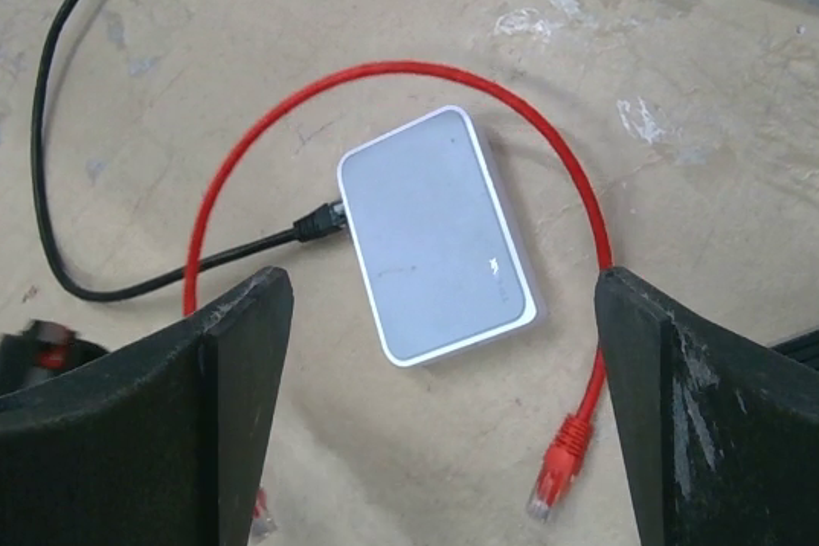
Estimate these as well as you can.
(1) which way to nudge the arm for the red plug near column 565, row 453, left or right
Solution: Right
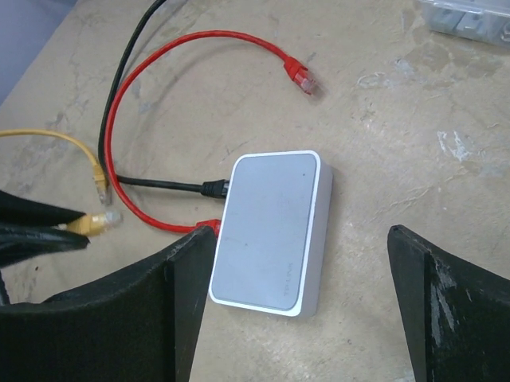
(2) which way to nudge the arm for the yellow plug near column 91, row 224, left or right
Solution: Left
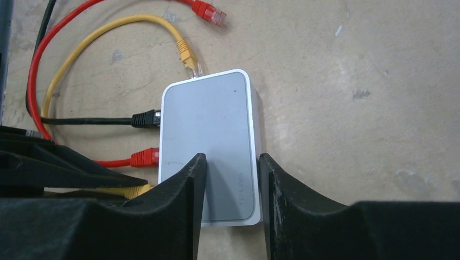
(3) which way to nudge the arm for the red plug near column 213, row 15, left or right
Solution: Left
